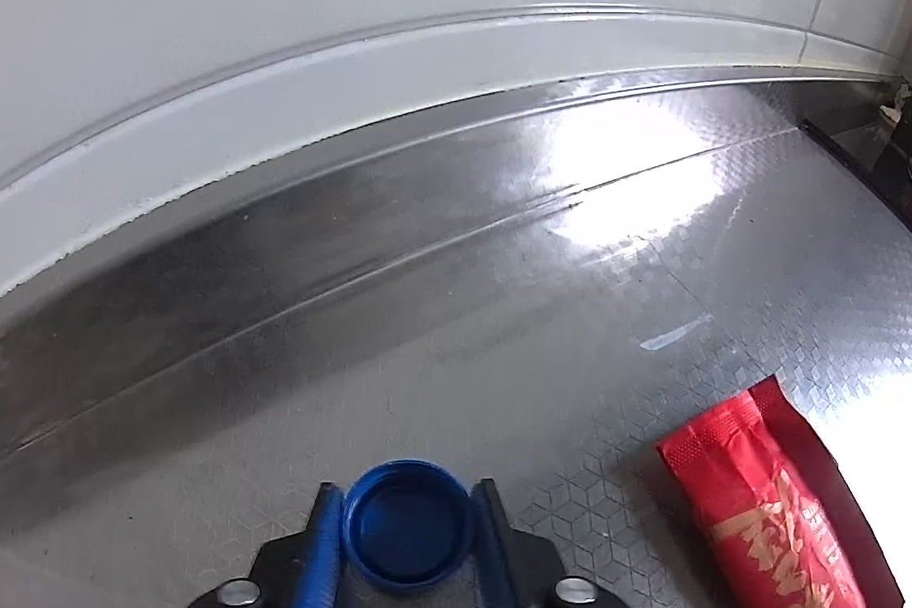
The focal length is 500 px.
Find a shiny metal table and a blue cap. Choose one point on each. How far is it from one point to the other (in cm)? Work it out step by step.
Shiny metal table: pixel (694, 295), depth ~ 16.5 cm
Blue cap: pixel (408, 530), depth ~ 10.6 cm
Difference across the image ~ 12.7 cm
Depth difference = 16.5 - 10.6 = 5.9 cm
Straight-line distance = sqrt(difference across the image**2 + depth difference**2) = sqrt(12.7**2 + 5.9**2) = 14.0 cm
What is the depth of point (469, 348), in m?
0.155
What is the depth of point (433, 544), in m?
0.105
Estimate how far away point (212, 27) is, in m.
0.102
